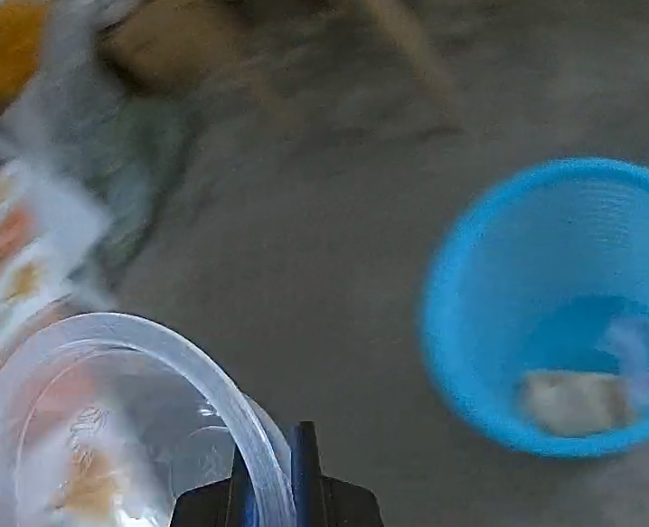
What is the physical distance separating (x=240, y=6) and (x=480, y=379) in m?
1.457

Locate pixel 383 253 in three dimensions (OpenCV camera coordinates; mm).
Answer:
(89, -15, 832)

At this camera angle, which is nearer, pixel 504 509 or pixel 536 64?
pixel 504 509

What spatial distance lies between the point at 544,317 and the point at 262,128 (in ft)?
2.546

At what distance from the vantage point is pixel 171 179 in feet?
4.167

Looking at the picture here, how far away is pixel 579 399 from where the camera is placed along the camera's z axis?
0.513 metres

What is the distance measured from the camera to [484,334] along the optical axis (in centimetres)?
54.2

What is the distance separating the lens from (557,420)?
0.521m

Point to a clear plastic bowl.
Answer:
[106, 438]

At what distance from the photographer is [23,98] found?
1498mm

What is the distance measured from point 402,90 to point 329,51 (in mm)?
280

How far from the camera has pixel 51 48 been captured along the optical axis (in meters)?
1.215

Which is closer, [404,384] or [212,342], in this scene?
[404,384]

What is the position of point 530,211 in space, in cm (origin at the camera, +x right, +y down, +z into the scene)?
(20.5, -5.4, 52.7)

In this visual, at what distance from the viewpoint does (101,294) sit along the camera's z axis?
120.8 centimetres

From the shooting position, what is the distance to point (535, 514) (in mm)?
528

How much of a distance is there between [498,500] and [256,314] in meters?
0.509
